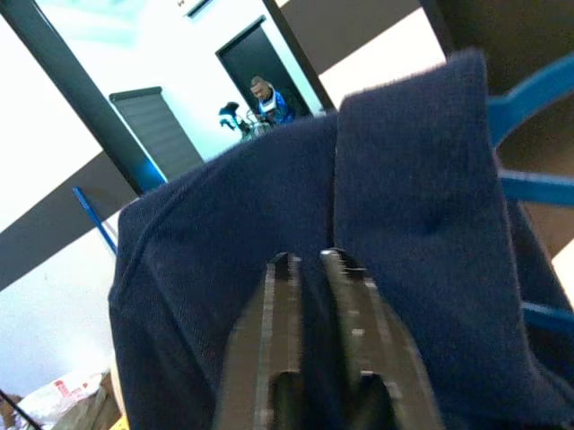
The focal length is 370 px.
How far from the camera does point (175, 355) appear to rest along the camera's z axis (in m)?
0.107

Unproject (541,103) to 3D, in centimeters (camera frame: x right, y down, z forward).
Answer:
(5.8, -2.5, 8.2)

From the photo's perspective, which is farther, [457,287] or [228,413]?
[457,287]

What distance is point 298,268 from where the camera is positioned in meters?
0.092

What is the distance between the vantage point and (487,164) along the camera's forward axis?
83 millimetres

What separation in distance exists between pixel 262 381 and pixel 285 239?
0.160ft

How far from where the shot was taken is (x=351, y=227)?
3.91 inches

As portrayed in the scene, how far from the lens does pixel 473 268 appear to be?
0.088 m

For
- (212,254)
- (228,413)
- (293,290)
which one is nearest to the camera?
(228,413)

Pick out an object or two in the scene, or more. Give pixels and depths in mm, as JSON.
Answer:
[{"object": "garment", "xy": [404, 225], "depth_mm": 95}]

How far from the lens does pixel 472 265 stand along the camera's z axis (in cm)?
8.8

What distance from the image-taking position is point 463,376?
3.44 inches

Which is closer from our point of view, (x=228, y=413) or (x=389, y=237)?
(x=228, y=413)

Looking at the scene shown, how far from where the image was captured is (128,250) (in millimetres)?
116

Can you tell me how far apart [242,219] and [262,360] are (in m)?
0.051

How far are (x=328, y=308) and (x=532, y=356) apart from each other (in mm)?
50

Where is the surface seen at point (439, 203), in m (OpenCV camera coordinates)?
(0.038, -0.003, 0.090)

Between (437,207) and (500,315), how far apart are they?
0.096ft
